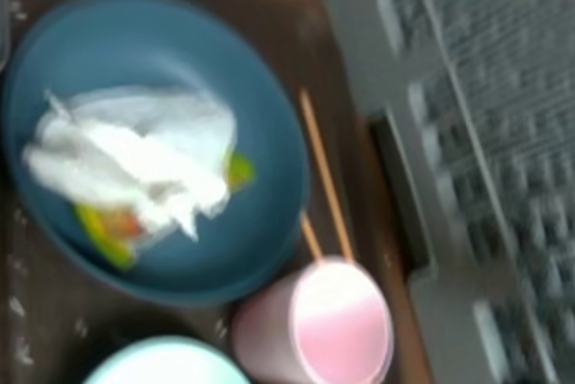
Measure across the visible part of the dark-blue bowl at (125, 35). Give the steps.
Real size ~ 20.0 cm
Edges: (34, 27), (277, 270)
Size in pixels = sqrt((277 - 34)**2 + (270 - 27)**2) = 344 px
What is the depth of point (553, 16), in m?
0.679
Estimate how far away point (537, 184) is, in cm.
63.7
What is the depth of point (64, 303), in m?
0.327
